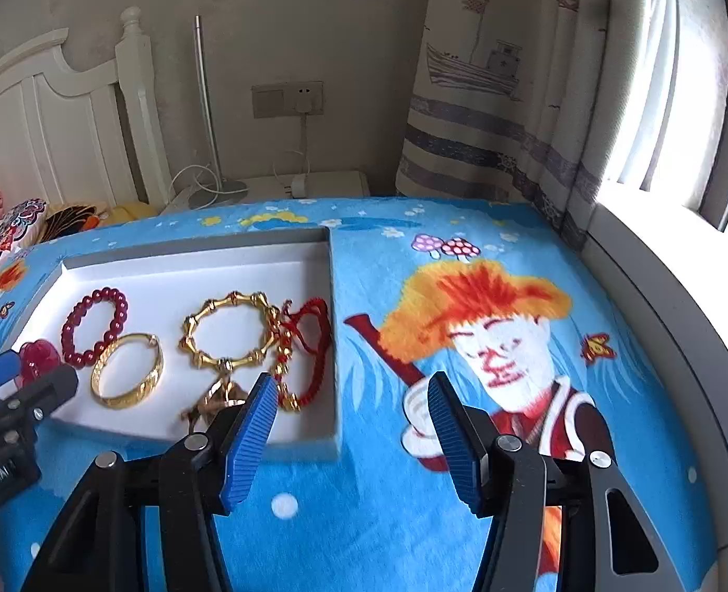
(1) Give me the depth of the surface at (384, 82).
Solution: 665 mm
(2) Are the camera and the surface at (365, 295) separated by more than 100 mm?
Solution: Yes
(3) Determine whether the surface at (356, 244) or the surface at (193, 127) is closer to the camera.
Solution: The surface at (356, 244)
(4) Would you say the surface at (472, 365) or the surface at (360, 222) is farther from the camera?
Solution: The surface at (360, 222)
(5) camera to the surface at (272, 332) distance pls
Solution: 194 mm
